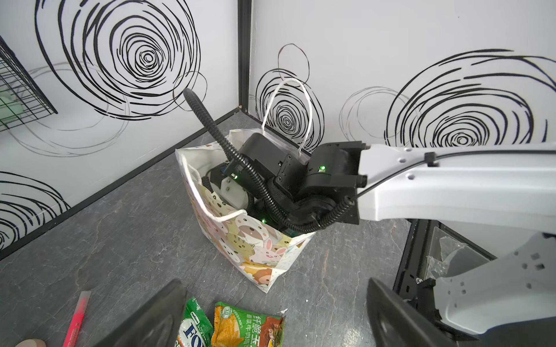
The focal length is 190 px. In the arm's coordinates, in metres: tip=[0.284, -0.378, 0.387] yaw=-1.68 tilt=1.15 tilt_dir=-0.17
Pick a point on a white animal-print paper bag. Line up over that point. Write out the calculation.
White animal-print paper bag: at (261, 252)
Spot straight below the gripper: (251, 327)
Error right in the image ≈ 0.004 m
Error up in the image ≈ 0.076 m
Image right, in the arm's axes = (cos(yaw), sin(yaw)) = (cos(-1.68), sin(-1.68)) = (-0.109, -0.994)
Image up, in the arm's axes = (-sin(yaw), cos(yaw)) = (0.994, -0.109)
Move = error right × image right + error up × image up = 0.004 × (-0.109, -0.994) + 0.076 × (0.994, -0.109) = (0.075, -0.012) m
Target = tip + move = (0.284, -0.378) + (0.075, -0.012) = (0.359, -0.390) m
Distance to move = √(0.075² + (-0.012)²) = 0.076 m
Lined up before moving (within 0.02 m)? 0.076 ≥ 0.02, so no
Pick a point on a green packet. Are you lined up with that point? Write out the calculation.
Green packet: at (242, 328)
Spot straight below the gripper: (251, 327)
Error right in the image ≈ -0.016 m
Error up in the image ≈ -0.001 m
Image right, in the arm's axes = (cos(yaw), sin(yaw)) = (cos(-1.68), sin(-1.68)) = (-0.109, -0.994)
Image up, in the arm's axes = (-sin(yaw), cos(yaw)) = (0.994, -0.109)
Move = error right × image right + error up × image up = -0.016 × (-0.109, -0.994) + (-0.001) × (0.994, -0.109) = (0.001, 0.016) m
Target = tip + move = (0.284, -0.378) + (0.001, 0.016) = (0.285, -0.362) m
Distance to move = √(0.001² + 0.016²) = 0.016 m
Lined up (within 0.02 m)? 0.016 < 0.02, so yes
